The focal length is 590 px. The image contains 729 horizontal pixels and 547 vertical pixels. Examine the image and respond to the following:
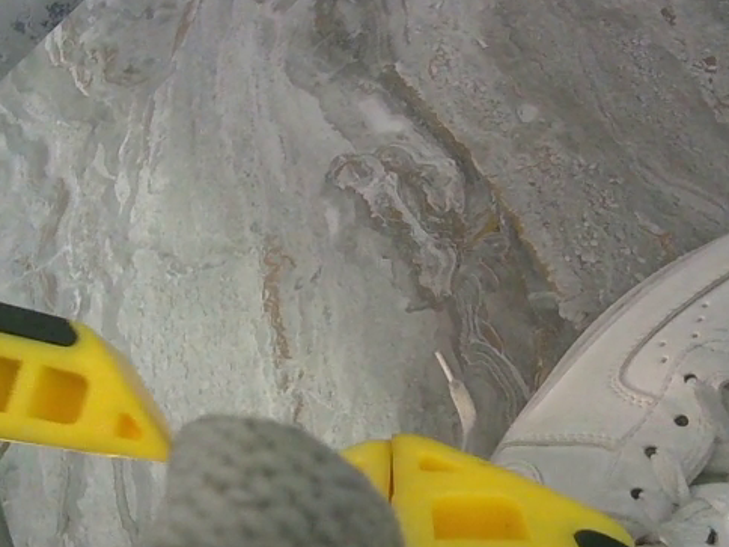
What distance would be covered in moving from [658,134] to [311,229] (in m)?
0.180

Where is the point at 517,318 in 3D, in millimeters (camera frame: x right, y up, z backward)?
(69, -20, -264)

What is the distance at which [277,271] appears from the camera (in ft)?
1.058

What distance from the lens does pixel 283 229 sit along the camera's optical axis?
1.079 feet

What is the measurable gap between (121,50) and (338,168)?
0.741ft

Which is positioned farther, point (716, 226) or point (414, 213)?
point (414, 213)

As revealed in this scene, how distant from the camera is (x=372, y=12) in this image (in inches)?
13.83

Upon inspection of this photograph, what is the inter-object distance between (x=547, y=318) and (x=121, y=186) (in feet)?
0.937

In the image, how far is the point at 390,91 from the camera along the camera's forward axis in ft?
1.079

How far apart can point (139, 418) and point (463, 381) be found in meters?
0.165

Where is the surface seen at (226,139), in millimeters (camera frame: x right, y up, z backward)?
(-86, 84, -366)

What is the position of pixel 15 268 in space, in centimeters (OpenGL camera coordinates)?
(-23.7, 0.3, -40.7)

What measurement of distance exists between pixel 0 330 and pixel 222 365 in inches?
7.76

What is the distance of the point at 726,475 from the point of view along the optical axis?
157 millimetres

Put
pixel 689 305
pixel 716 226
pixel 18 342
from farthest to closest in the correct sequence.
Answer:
pixel 716 226, pixel 689 305, pixel 18 342

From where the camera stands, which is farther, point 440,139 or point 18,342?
point 440,139

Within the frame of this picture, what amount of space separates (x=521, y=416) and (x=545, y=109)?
0.511 ft

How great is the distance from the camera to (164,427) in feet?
0.449

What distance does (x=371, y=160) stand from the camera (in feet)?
1.050

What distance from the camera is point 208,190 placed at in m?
0.359

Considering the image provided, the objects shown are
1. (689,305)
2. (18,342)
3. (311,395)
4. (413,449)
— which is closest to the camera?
(413,449)

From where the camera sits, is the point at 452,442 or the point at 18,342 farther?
the point at 452,442

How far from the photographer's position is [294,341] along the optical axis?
30.6 cm
